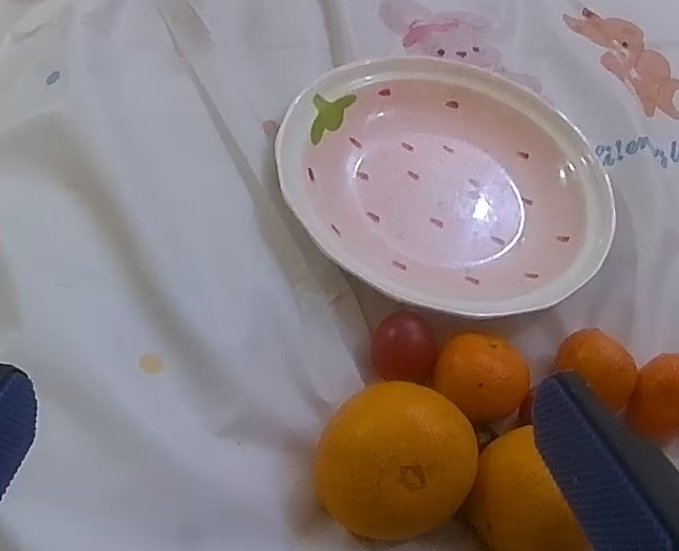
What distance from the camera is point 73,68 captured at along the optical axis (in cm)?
30.1

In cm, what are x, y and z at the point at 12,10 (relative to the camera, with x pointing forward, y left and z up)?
(35.0, 23.8, 18.9)

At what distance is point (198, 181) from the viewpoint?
0.300 m

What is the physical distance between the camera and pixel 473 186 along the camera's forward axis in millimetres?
351

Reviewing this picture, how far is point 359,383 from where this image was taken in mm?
261

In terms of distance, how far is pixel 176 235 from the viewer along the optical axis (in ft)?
0.892

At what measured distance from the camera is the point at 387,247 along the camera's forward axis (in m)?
0.315

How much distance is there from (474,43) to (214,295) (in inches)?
11.53

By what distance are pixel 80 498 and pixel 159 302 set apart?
9.4cm

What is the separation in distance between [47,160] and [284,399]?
0.566 feet

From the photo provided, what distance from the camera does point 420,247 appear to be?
1.046 feet

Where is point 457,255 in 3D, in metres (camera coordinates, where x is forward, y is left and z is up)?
(0.319, -0.065, 0.010)

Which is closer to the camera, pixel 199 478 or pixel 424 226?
pixel 199 478

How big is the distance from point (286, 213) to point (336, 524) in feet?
0.519

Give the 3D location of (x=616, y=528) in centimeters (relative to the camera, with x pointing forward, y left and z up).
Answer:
(7.8, -4.3, -4.0)

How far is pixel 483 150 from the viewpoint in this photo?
0.369 m

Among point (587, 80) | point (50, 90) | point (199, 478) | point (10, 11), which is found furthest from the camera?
point (587, 80)

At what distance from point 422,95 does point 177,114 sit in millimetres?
163

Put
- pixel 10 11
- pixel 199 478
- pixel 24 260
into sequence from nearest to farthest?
1. pixel 199 478
2. pixel 24 260
3. pixel 10 11

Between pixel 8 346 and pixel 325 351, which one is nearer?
pixel 8 346

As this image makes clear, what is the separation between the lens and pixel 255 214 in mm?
301

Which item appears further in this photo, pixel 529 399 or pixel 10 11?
pixel 10 11

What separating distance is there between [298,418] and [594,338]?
0.144 meters
